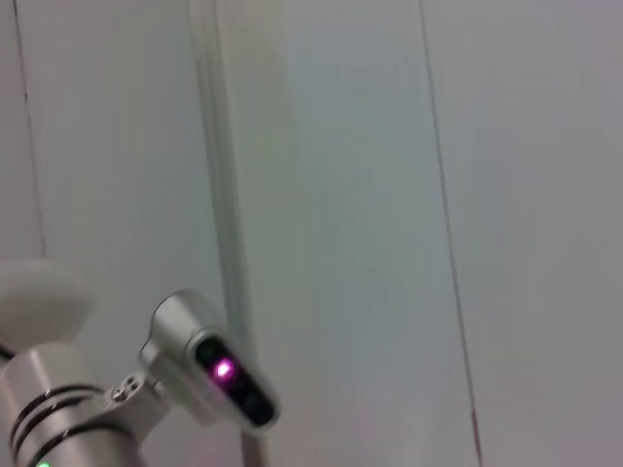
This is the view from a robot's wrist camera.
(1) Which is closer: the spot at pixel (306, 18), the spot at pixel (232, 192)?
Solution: The spot at pixel (306, 18)
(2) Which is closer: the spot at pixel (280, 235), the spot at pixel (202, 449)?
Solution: The spot at pixel (280, 235)
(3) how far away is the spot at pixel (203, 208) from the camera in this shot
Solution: 1.25 meters
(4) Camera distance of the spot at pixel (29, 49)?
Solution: 1.17 meters
